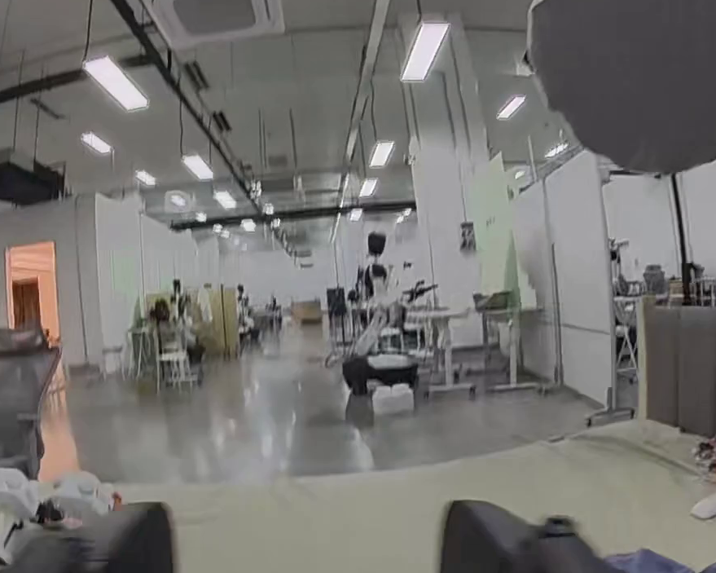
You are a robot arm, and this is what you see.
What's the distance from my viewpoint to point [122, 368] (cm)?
Approximately 625.9 cm.
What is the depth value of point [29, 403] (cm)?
163.1 cm or so.
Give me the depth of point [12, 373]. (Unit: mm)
About 1723 mm.
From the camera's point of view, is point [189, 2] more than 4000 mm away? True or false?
False.
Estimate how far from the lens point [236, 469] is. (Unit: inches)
103.0 in.
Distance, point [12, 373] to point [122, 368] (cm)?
Straight line: 499.4 cm.
